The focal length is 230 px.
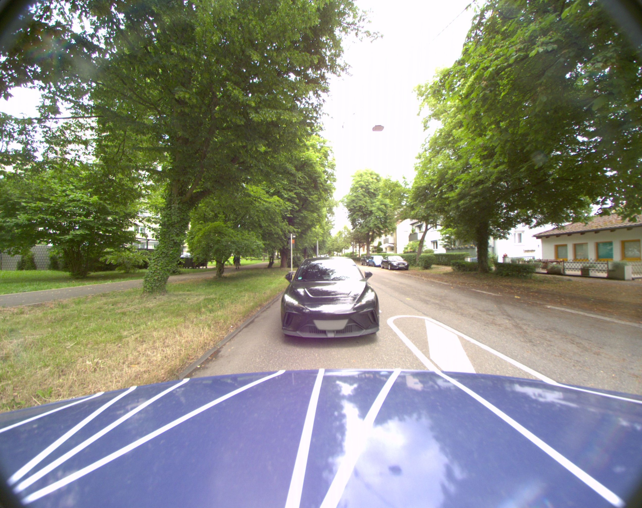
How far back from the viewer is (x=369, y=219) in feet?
122

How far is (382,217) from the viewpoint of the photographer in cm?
3557

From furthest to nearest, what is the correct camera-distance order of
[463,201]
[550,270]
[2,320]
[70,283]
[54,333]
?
[550,270] > [70,283] > [463,201] > [2,320] > [54,333]

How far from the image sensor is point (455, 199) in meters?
10.5

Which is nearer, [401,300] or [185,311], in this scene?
[185,311]

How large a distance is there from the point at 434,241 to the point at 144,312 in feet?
114

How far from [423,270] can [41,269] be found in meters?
30.8

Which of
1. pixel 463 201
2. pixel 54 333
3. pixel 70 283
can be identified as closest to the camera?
pixel 54 333

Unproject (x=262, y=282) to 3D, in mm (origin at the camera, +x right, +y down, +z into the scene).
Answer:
(-3349, 1447, 12647)

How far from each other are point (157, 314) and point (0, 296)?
287 inches

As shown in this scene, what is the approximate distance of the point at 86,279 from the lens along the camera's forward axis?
13.3m

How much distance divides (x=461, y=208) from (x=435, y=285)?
392cm

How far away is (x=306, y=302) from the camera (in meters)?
4.03

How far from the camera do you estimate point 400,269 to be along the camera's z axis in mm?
20977

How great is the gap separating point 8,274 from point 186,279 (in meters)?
12.1

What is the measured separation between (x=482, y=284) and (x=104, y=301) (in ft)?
53.0

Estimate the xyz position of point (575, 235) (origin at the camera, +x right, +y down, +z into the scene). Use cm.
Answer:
(1700, -140, 1514)

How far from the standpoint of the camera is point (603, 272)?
38.0 ft

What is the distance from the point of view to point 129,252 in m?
15.5

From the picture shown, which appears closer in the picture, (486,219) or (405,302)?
(405,302)

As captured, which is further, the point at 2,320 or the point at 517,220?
the point at 517,220

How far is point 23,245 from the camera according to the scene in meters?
11.3

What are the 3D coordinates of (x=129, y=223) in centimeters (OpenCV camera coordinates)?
(-1239, -210, 1449)
